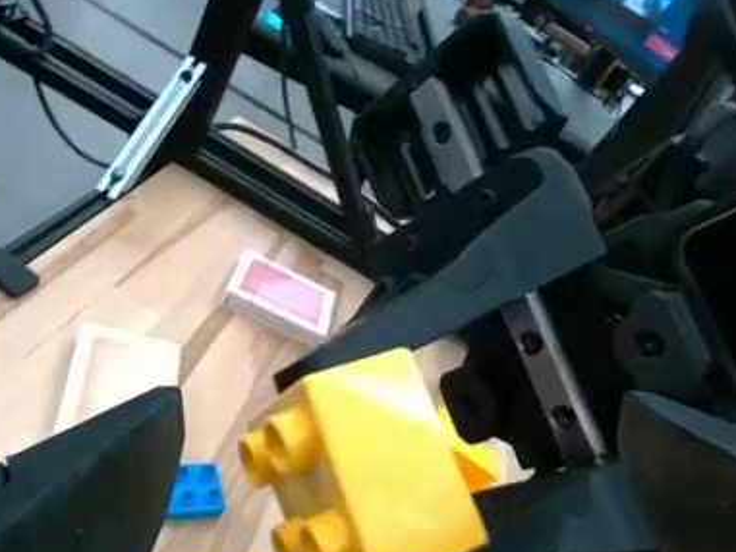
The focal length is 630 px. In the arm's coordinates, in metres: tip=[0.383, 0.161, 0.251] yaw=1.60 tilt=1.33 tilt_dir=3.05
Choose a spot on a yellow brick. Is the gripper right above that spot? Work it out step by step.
Yellow brick: at (348, 450)
Going straight down, the gripper lands at: (406, 415)
Offset right in the picture ≈ -0.011 m
Offset up in the picture ≈ -0.014 m
Picture right, in the arm's axes = (cos(yaw), sin(yaw)) = (cos(1.60), sin(1.60)) = (-0.029, 1.000)
Picture up, in the arm's axes = (-sin(yaw), cos(yaw)) = (-1.000, -0.029)
Move = offset right * picture right + offset up * picture up = -0.011 * (-0.029, 1.000) + (-0.014) * (-1.000, -0.029) = (0.014, -0.011) m
Target = tip + move = (0.383, 0.161) + (0.014, -0.011) = (0.397, 0.150) m
Distance to move = sqrt(0.014^2 + (-0.011)^2) = 0.018 m
Lined up (within 0.02 m)? 0.018 < 0.02, so yes
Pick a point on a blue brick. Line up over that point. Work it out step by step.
Blue brick: at (198, 500)
Going straight down, the gripper lands at: (406, 415)
Offset right in the picture ≈ 0.019 m (as if seen from straight overhead; perspective puts the point's pixel left of the landing spot)
Offset up in the picture ≈ 0.155 m (as if seen from straight overhead; perspective puts the point's pixel below the landing spot)
Picture right, in the arm's axes = (cos(yaw), sin(yaw)) = (cos(1.60), sin(1.60)) = (-0.029, 1.000)
Picture up, in the arm's axes = (-sin(yaw), cos(yaw)) = (-1.000, -0.029)
Move = offset right * picture right + offset up * picture up = 0.019 * (-0.029, 1.000) + 0.155 * (-1.000, -0.029) = (-0.156, 0.015) m
Target = tip + move = (0.383, 0.161) + (-0.156, 0.015) = (0.227, 0.176) m
Distance to move = sqrt((-0.156)^2 + 0.015^2) = 0.157 m
Lined up before the move (within 0.02 m)? 0.157 >= 0.02, so no
